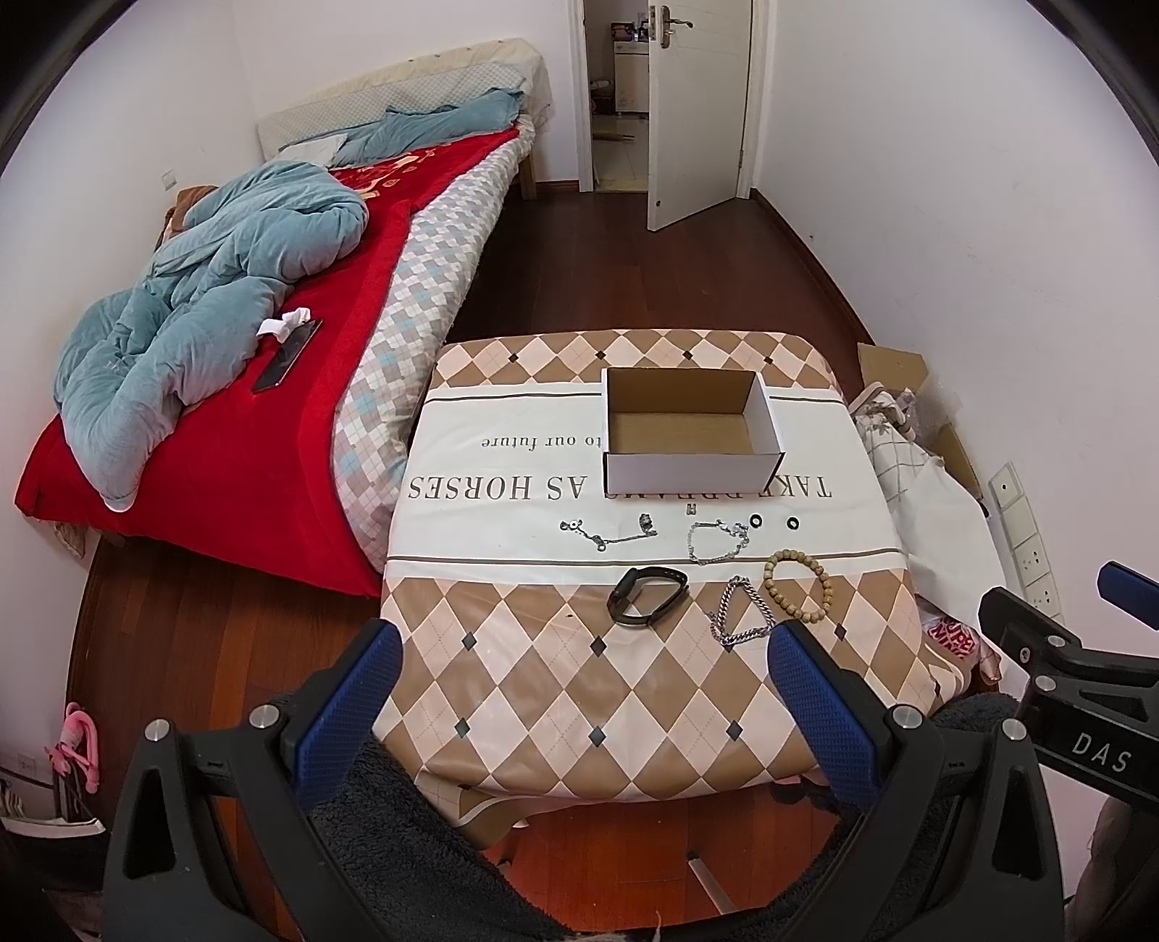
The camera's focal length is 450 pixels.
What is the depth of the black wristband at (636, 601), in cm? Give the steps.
True size ≈ 7.5 cm
Opposite edges: (614, 622), (673, 569)
Size in the image = √((673 − 614)² + (622 − 569)²) = 79 px
Distance from the camera = focal length × true size / size in the image = 450 × 7.5 / 79 = 42.7 cm
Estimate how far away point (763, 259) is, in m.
1.588
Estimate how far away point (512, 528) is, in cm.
45.9
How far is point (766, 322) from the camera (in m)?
1.347
